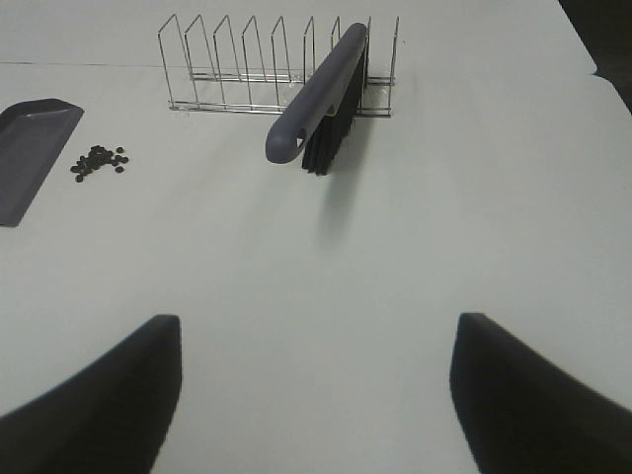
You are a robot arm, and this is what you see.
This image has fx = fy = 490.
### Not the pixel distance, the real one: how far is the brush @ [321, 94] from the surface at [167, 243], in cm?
I get 21.3 centimeters.

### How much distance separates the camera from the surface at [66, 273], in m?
I'd say 0.479 meters.

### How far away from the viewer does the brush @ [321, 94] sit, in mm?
The camera is 465 millimeters from the brush @ [321, 94].

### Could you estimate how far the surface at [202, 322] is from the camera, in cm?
Estimated at 43.3 centimeters.

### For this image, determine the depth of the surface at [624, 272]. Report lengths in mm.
It's about 452 millimeters away.

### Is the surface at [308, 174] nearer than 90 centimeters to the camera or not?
yep

